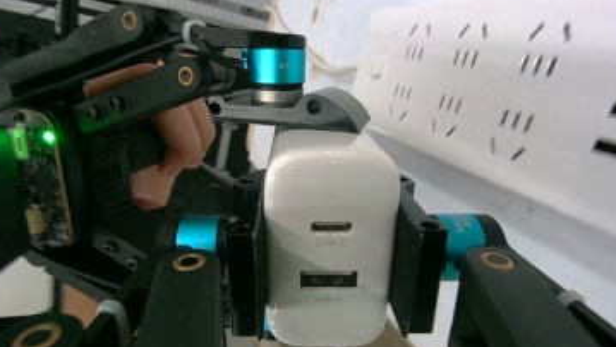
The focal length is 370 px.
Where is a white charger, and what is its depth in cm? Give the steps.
Pixel: (333, 179)
Edge pixels: (266, 237), (393, 237)
Size in pixels = 393 − 266 = 127 px
Physical size ≈ 2.9 cm
Distance from the camera = focal length × physical size ÷ size in pixels = 370 × 2.9 ÷ 127 = 8.4 cm
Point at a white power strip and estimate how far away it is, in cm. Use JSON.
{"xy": [500, 83], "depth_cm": 18.0}
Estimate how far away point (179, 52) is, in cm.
11.8
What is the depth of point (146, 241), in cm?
13.2
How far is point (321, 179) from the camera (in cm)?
8.1
